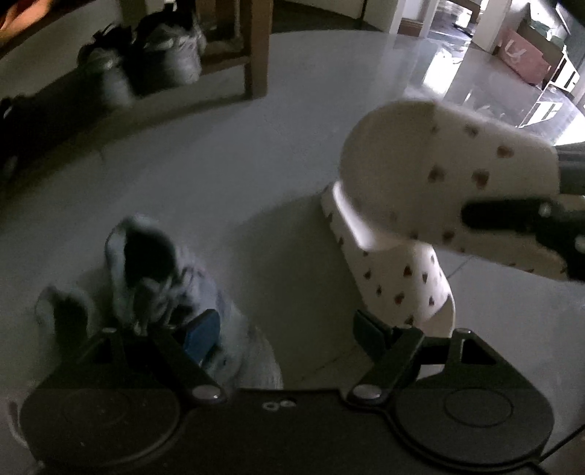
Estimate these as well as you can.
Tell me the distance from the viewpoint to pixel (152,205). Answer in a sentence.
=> Measured from the camera, pixel (152,205) is 31.4 centimetres away.
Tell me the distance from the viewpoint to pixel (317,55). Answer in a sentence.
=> Measured from the camera, pixel (317,55) is 56.3 centimetres away.
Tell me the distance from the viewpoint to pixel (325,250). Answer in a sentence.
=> Measured from the camera, pixel (325,250) is 31.2 centimetres away.
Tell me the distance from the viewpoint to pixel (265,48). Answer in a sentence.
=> Measured from the camera, pixel (265,48) is 35.4 centimetres away.
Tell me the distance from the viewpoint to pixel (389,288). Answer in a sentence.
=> Measured from the camera, pixel (389,288) is 24.5 centimetres away.
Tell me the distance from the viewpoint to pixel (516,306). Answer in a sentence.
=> Measured from the camera, pixel (516,306) is 30.3 centimetres away.
